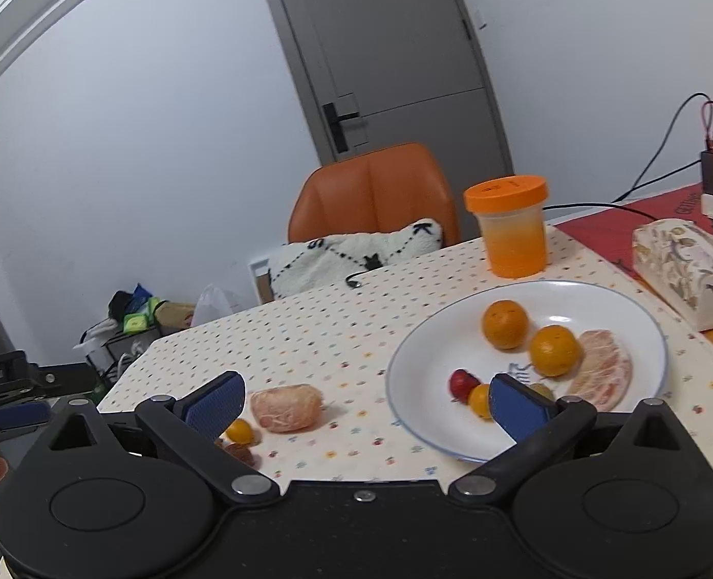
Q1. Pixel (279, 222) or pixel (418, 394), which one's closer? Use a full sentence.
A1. Between pixel (418, 394) and pixel (279, 222), the lens is nearest to pixel (418, 394).

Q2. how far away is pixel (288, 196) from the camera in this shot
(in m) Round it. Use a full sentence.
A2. In camera coordinates, pixel (288, 196) has a depth of 1.7 m.

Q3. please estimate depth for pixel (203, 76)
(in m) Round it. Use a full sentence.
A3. From where the picture was taken, pixel (203, 76) is about 1.5 m away.

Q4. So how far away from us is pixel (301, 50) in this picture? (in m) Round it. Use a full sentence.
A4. Looking through the camera, pixel (301, 50) is about 1.5 m away.

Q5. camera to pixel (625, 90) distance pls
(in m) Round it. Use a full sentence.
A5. The camera sees pixel (625, 90) at a depth of 0.7 m.

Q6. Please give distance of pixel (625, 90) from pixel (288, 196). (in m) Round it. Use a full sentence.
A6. As the crow flies, pixel (625, 90) to pixel (288, 196) is 1.4 m.

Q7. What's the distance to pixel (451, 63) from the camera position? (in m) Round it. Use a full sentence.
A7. The distance from the camera to pixel (451, 63) is 1.5 m.

